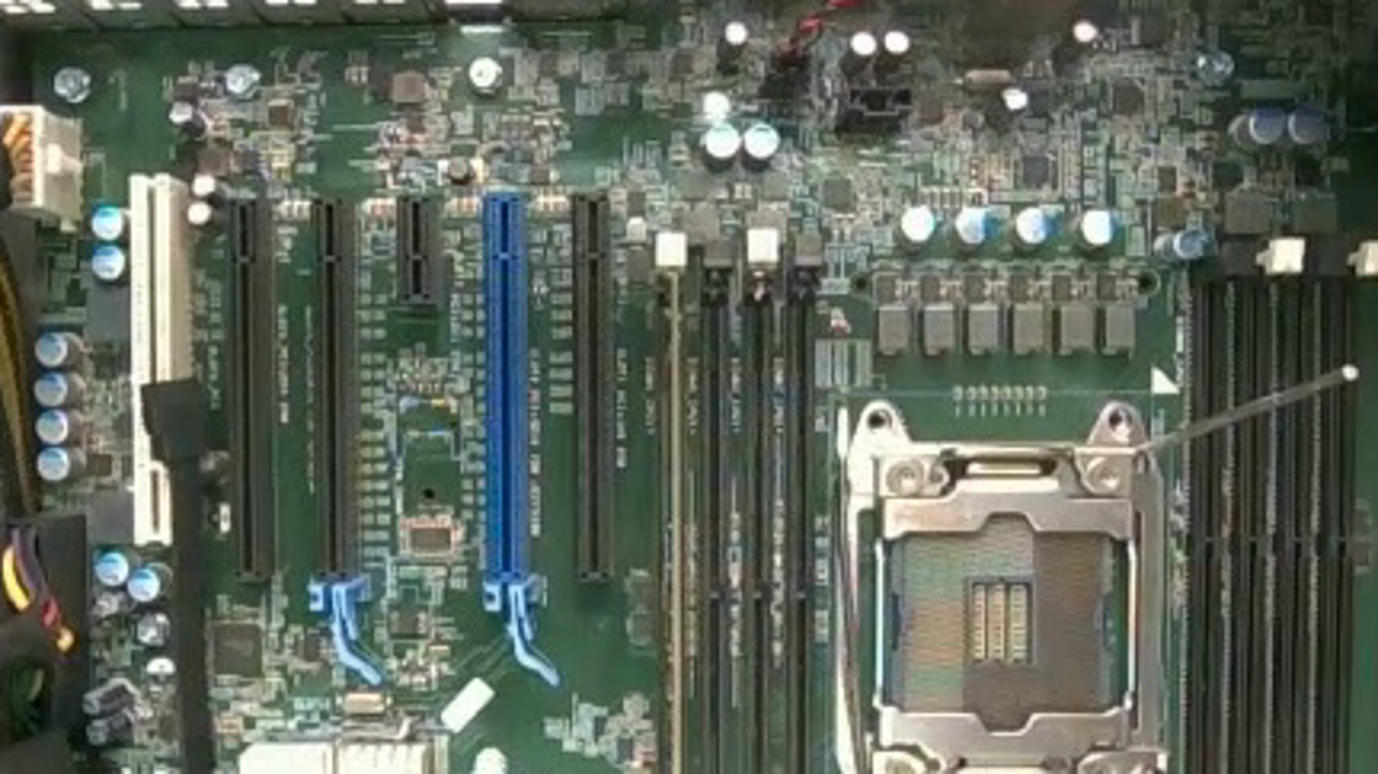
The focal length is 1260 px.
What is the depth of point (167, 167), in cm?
30.4
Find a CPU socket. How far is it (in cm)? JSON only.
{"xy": [999, 612], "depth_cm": 29.7}
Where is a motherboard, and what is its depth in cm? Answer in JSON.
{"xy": [708, 385], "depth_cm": 29.8}
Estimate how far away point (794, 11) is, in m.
0.296
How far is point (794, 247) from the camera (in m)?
0.282
